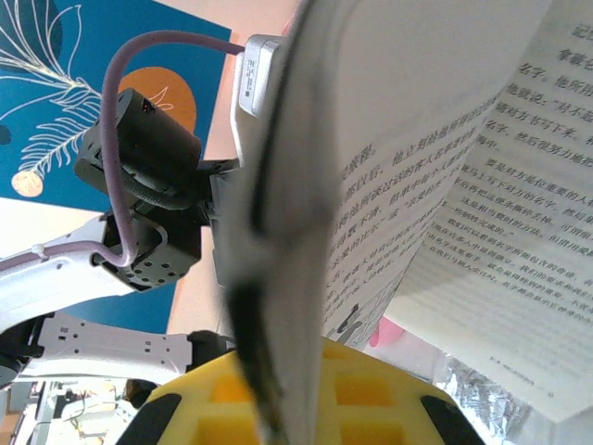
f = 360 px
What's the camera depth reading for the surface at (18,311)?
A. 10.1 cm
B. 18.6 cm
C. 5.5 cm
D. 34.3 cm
D.
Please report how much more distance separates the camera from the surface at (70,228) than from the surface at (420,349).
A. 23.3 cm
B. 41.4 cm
B.
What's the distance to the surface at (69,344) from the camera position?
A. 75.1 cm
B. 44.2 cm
B.
